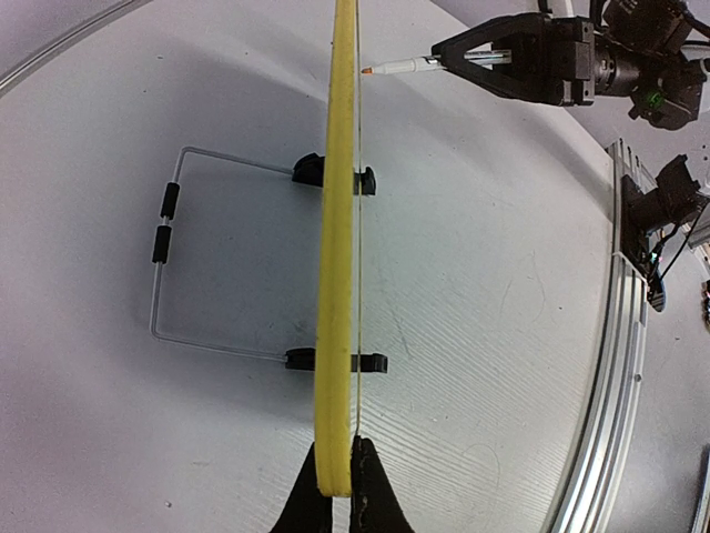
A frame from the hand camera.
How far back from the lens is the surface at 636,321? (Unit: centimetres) 41.7
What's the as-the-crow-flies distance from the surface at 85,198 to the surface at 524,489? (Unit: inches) 18.2
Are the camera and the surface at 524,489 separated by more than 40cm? no
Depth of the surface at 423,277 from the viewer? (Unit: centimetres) 33.0
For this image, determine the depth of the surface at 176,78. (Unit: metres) 0.319
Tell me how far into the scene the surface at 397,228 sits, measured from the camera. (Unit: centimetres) 33.9
